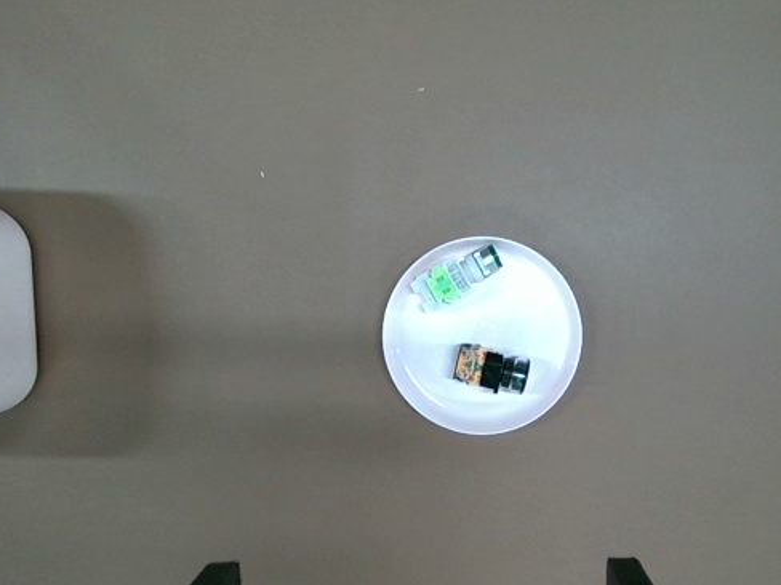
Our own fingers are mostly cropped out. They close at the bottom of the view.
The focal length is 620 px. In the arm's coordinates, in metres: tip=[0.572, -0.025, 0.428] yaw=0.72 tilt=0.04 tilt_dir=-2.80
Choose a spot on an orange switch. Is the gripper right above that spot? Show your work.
Orange switch: at (490, 370)
Going straight down, the gripper lands at: (466, 367)
Offset right in the picture: about 0.021 m
Offset up in the picture: about -0.003 m
Picture right, in the arm's axes = (cos(yaw), sin(yaw)) = (cos(0.72), sin(0.72)) = (0.752, 0.659)
Picture up, in the arm's axes = (-sin(yaw), cos(yaw)) = (-0.659, 0.752)
Move = offset right * picture right + offset up * picture up = 0.021 * (0.752, 0.659) + (-0.003) * (-0.659, 0.752) = (0.018, 0.012) m
New position = tip + move = (0.572, -0.025) + (0.018, 0.012) = (0.590, -0.013) m
Length of the move = sqrt(0.018^2 + 0.012^2) = 0.022 m
Lined up (within 0.02 m)? 0.022 >= 0.02, so no
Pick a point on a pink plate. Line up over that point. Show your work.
Pink plate: at (428, 386)
Going straight down, the gripper lands at: (466, 367)
Offset right in the picture: about -0.038 m
Offset up in the picture: about -0.020 m
Picture right, in the arm's axes = (cos(yaw), sin(yaw)) = (cos(0.72), sin(0.72)) = (0.752, 0.659)
Picture up, in the arm's axes = (-sin(yaw), cos(yaw)) = (-0.659, 0.752)
Move = offset right * picture right + offset up * picture up = -0.038 * (0.752, 0.659) + (-0.020) * (-0.659, 0.752) = (-0.015, -0.040) m
New position = tip + move = (0.572, -0.025) + (-0.015, -0.040) = (0.557, -0.065) m
Length of the move = sqrt((-0.015)^2 + (-0.040)^2) = 0.043 m
Lined up before the move (within 0.02 m)? 0.043 >= 0.02, so no
